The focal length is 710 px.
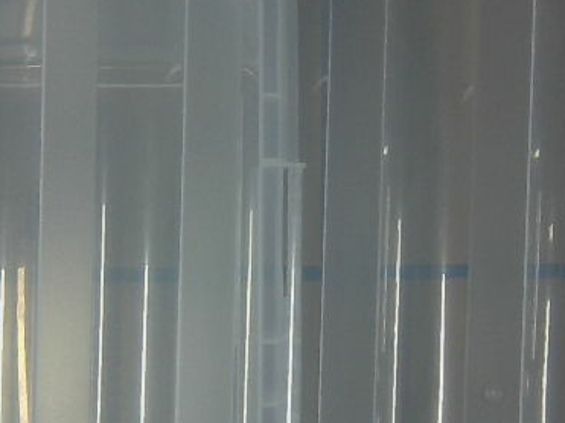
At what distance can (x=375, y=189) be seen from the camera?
0.477m

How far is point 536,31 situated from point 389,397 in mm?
268

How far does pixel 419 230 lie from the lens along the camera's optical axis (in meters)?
0.476

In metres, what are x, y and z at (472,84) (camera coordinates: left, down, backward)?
(-0.129, -0.086, -0.472)

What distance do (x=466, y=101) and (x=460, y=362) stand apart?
0.178 meters

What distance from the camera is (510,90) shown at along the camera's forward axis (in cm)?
47.1

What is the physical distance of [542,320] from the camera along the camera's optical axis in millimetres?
472

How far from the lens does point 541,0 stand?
0.468m

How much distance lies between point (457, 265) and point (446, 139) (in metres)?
0.086

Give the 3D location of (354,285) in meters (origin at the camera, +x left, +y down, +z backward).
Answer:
(-0.049, 0.050, -0.479)

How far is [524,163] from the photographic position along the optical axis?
471 mm

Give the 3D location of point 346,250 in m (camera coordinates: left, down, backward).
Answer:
(-0.043, 0.026, -0.479)

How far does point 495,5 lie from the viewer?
0.470m

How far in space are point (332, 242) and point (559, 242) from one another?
15.4 cm

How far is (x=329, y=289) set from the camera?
0.479 metres

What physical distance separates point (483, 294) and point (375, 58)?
0.176 m

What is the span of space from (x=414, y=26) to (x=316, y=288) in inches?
7.45

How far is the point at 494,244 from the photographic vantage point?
0.473 m
